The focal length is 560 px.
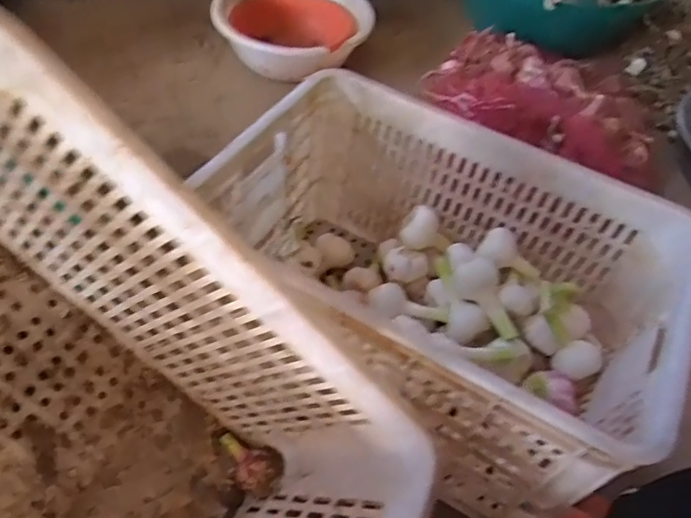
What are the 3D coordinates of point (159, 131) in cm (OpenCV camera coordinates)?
(-37.2, -25.4, 111.6)

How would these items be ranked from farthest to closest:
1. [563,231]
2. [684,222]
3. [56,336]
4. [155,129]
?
[155,129]
[563,231]
[684,222]
[56,336]

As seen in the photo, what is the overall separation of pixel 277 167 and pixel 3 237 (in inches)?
13.68

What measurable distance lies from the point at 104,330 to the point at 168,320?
117mm

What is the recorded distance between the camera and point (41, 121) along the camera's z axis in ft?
1.313

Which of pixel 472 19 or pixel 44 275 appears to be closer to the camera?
pixel 44 275

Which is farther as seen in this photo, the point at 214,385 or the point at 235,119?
the point at 235,119

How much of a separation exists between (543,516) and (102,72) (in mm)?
1173

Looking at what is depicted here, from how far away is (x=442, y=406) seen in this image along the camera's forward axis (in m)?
0.582

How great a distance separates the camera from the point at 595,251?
76.7 centimetres

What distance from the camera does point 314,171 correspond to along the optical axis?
2.915 feet

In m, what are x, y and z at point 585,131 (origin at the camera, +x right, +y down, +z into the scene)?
(0.445, -0.237, 1.083)

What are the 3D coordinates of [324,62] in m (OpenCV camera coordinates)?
(-0.045, -0.403, 1.168)

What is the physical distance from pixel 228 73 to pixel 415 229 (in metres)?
0.641

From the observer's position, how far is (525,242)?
815 mm

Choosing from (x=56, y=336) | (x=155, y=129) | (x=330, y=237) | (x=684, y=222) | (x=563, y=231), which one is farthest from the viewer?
(x=155, y=129)

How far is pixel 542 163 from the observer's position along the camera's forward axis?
72.1cm

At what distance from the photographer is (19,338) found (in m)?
0.556

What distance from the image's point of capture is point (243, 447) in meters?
0.668

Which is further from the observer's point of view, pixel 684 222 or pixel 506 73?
pixel 506 73

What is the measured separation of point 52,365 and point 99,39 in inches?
39.23

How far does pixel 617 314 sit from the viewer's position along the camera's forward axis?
2.631ft

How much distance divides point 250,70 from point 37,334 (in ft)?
2.701
